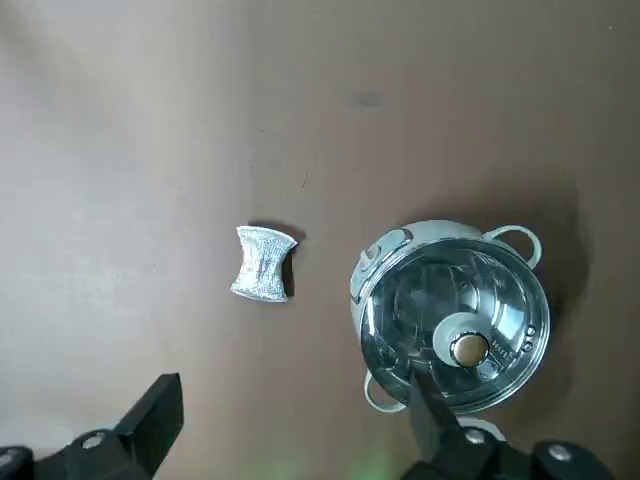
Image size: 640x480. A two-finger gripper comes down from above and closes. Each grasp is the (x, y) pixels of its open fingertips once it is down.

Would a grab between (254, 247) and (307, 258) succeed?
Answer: No

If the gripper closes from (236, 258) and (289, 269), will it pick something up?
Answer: Yes

